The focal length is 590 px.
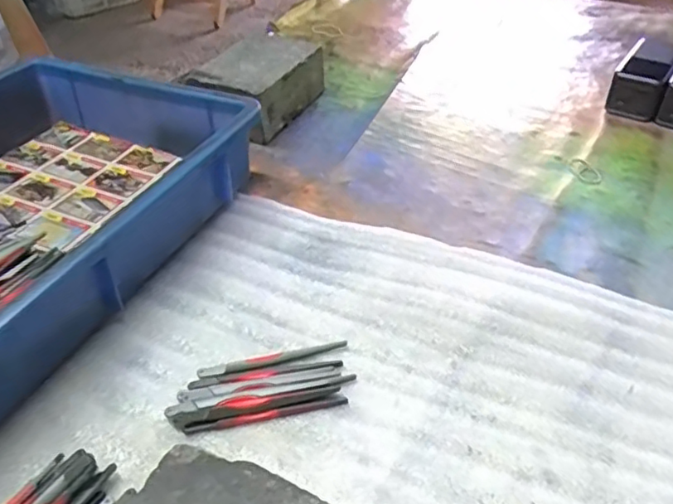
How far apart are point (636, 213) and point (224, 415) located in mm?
419

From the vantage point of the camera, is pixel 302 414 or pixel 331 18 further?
pixel 331 18

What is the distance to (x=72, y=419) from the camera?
1.231ft

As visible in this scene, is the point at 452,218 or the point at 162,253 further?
the point at 452,218

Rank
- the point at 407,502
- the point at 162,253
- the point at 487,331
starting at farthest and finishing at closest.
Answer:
the point at 162,253 → the point at 487,331 → the point at 407,502

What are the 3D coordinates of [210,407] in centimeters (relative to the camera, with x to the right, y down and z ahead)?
(-8.0, 9.9, 37.3)

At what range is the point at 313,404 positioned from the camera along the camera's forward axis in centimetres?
37.9

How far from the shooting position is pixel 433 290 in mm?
449

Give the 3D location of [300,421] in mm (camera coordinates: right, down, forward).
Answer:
(-23, 107, 371)

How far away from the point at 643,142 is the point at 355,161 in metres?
0.318

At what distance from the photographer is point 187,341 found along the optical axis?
421mm

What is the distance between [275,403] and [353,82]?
0.509 metres

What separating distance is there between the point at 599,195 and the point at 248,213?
0.338 m

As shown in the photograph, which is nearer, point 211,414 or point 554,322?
point 211,414

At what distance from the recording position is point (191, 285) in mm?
459

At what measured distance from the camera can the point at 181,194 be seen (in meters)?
0.466

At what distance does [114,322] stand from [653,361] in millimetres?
385

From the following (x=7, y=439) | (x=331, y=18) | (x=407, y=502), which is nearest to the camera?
(x=407, y=502)

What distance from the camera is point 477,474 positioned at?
1.125 ft

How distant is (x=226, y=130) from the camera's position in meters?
0.497

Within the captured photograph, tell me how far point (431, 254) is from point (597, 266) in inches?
5.62

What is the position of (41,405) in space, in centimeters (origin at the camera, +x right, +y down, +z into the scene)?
(-19.5, 10.2, 38.7)

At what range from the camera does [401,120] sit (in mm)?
681
